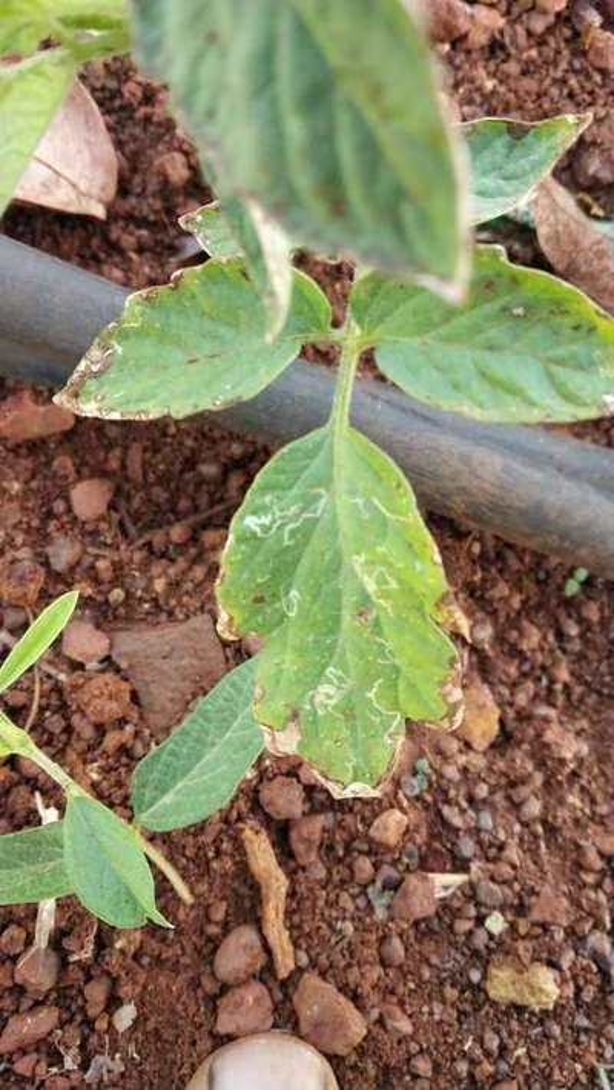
**How wide does the hand have to open to take the small stone @ (327, 1017)? Use millimetres.**
11

**How wide does the hand have to open to take the green leaf @ (338, 605)? Use millimetres.**
35

**camera to the plant stem @ (344, 383) distance pls
Use millimetres.**
275

**What's the camera depth reading for the green leaf @ (338, 605)? Use millimetres.**
281

**What would the plant stem @ (344, 383) measure tip to tip? Use millimetres.**
16

**how long is the small stone @ (327, 1017) actually, not in the image
Use millimetres.**
17

**The green leaf @ (338, 605) — real length? Use millimetres.**
55

